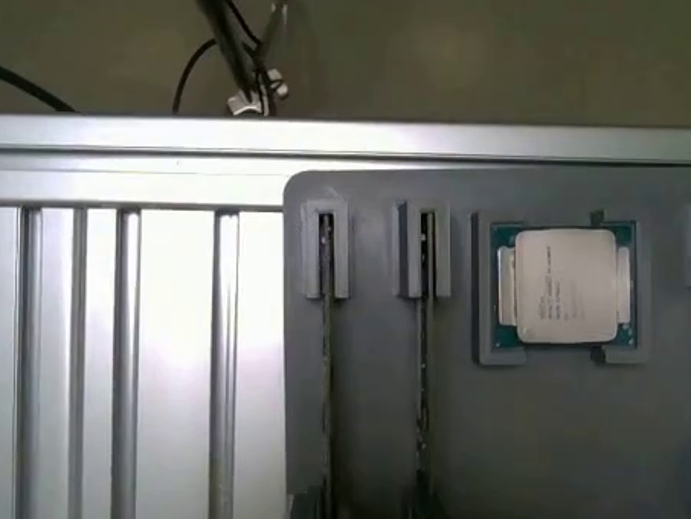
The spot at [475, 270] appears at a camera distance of 23 centimeters.
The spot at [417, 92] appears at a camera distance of 113 centimeters.
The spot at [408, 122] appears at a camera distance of 25 centimeters.
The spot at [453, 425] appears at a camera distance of 23 centimeters.
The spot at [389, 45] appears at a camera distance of 113 centimeters.
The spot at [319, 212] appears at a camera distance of 21 centimeters.
